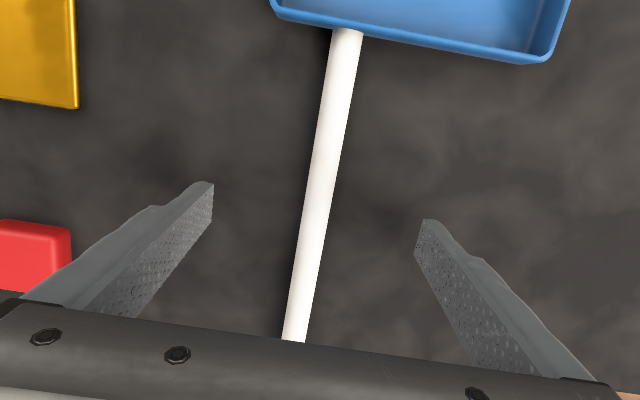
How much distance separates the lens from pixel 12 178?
21.5 centimetres

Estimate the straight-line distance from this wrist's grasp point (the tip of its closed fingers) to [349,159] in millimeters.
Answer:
41

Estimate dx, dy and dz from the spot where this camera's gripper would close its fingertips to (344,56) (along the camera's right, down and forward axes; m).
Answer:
(0.014, -0.084, -0.028)

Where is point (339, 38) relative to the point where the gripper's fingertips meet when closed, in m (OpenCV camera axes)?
(0.012, -0.093, -0.030)

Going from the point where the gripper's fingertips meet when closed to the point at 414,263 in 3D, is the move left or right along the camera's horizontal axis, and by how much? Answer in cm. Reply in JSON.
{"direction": "right", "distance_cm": 6.4}

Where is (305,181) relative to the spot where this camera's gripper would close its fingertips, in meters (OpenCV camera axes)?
(-0.007, -0.023, 0.008)

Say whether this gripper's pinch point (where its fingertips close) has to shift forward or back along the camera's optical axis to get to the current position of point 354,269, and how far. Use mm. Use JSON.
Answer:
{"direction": "forward", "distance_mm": 26}

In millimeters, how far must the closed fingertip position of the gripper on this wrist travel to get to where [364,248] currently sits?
42

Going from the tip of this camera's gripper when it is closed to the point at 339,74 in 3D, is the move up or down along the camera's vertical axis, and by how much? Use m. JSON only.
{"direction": "up", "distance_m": 0.076}

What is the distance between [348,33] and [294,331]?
0.178 m

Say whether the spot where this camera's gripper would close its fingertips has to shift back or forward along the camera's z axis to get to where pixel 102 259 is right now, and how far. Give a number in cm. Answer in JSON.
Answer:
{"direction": "back", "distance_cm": 9.7}

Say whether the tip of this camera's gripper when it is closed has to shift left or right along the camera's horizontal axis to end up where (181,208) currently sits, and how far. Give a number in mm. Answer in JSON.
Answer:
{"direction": "left", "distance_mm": 60}

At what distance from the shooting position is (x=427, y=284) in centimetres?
23.7

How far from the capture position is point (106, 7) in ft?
0.614

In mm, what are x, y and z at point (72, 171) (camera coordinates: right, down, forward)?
(-149, -17, 214)

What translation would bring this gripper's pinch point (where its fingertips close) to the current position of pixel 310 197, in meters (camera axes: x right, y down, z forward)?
(-0.004, -0.013, -0.005)

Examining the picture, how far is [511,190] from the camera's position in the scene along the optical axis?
0.714ft

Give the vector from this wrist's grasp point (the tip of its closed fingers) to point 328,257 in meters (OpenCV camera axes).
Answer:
(0.007, 0.026, 0.023)
